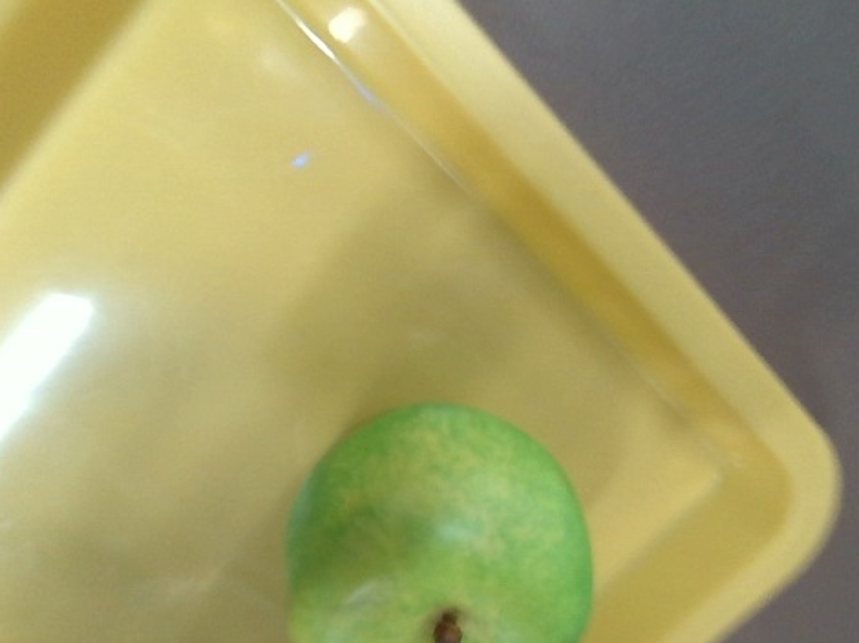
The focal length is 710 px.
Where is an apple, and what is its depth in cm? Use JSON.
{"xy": [439, 561], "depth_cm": 15.8}
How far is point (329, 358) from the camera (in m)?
0.202
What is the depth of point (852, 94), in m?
0.198
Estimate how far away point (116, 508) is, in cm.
21.1
